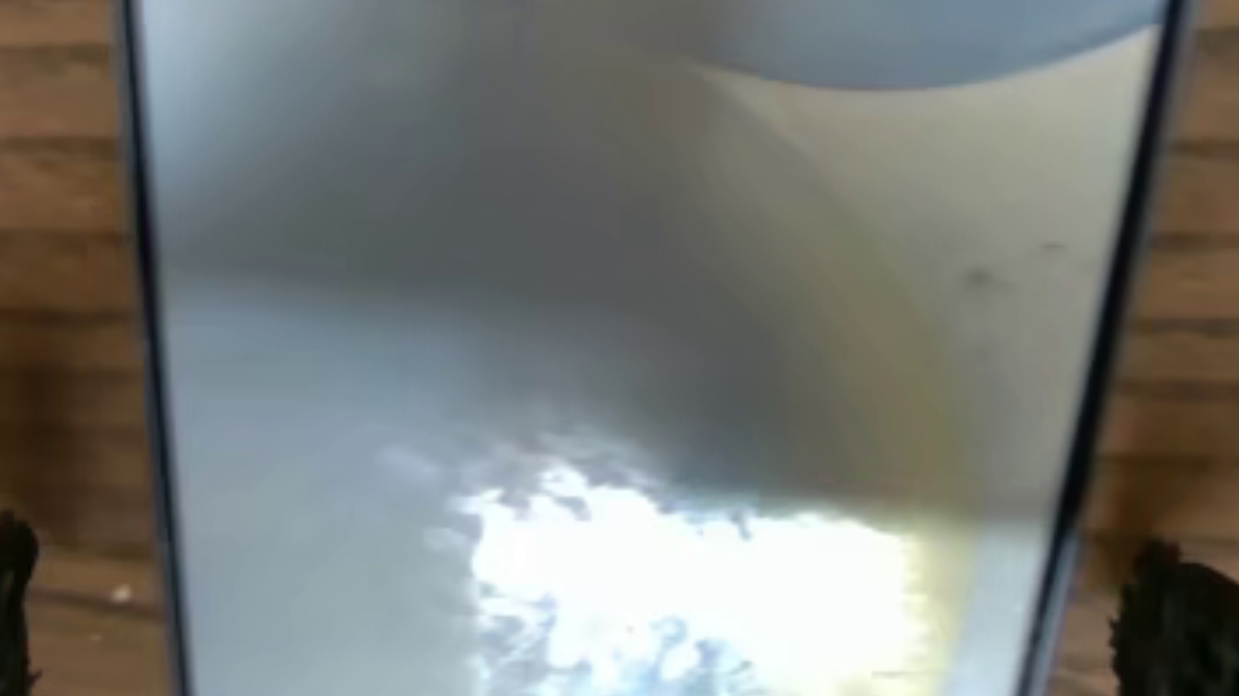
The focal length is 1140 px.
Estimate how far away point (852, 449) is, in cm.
9.9
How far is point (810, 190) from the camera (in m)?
0.092
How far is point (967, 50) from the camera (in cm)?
8.8
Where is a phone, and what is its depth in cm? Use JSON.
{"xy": [649, 29], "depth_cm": 8.9}
